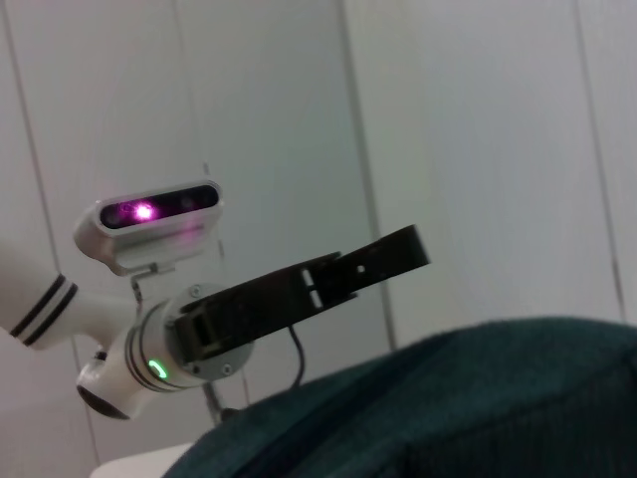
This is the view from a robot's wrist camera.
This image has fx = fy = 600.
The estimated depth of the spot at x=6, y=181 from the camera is 1.28 m.
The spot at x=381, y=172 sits 1.27 m from the camera.
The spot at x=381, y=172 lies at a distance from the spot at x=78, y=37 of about 0.70 m.
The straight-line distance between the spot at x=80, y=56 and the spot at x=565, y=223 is 1.06 m.
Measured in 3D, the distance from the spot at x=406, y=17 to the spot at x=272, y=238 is 0.57 m.
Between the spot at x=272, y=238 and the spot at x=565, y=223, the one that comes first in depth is the spot at x=565, y=223.
